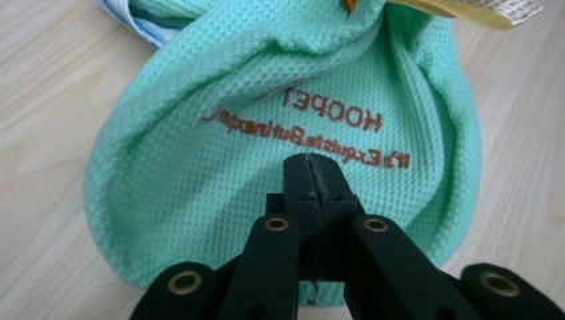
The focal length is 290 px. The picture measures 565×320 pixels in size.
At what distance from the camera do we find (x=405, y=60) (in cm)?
12.2

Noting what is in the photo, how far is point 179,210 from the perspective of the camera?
87 mm

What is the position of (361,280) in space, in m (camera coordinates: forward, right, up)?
(0.064, 0.018, -0.027)

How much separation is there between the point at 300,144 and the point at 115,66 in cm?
8.6

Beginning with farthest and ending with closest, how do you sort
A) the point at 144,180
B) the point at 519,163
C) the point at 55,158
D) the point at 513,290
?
the point at 519,163
the point at 55,158
the point at 144,180
the point at 513,290

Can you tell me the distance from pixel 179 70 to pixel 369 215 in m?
0.068

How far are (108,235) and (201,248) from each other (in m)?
0.026

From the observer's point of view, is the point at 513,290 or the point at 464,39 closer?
the point at 513,290

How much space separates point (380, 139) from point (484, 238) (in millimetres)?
59

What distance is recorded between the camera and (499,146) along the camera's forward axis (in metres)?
0.129

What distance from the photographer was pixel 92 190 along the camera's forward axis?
8.0 centimetres

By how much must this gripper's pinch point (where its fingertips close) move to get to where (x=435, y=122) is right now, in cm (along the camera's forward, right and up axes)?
(0.3, 5.2, 2.3)

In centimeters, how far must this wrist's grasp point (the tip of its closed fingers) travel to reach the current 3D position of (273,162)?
2.4

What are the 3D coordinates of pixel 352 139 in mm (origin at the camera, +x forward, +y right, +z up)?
(118, 28, 9)

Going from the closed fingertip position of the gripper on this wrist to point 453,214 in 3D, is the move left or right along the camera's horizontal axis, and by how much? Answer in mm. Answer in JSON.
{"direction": "right", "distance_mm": 57}

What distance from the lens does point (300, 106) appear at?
116 mm

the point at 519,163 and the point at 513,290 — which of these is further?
the point at 519,163

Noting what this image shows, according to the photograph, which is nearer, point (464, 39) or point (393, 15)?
point (393, 15)

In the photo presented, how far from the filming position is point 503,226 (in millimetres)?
120

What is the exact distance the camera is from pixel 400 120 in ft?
0.395

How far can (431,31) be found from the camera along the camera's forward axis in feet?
0.407

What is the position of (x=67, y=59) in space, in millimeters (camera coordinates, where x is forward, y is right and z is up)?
(118, -89, 42)

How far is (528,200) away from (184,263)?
142 mm

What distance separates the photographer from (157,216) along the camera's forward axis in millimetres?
86

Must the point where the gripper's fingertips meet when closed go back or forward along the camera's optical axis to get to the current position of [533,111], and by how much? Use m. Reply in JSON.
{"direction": "forward", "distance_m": 0.023}

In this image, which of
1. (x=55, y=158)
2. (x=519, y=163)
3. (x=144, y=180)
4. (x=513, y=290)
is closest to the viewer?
(x=513, y=290)

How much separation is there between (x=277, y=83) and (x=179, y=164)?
4.3 centimetres
